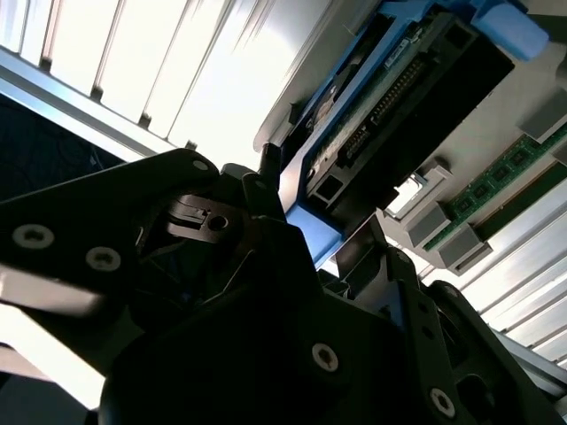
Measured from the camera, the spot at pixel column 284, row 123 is 25 cm away.
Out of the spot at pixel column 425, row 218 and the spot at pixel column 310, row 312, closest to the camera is the spot at pixel column 310, row 312.
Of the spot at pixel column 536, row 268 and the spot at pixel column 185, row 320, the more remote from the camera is the spot at pixel column 536, row 268.
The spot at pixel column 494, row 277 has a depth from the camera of 32 cm.
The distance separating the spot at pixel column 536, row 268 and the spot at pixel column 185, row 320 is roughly 35 cm.
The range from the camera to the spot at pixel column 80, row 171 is 123 cm.
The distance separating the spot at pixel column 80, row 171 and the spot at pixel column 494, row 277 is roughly 130 cm.
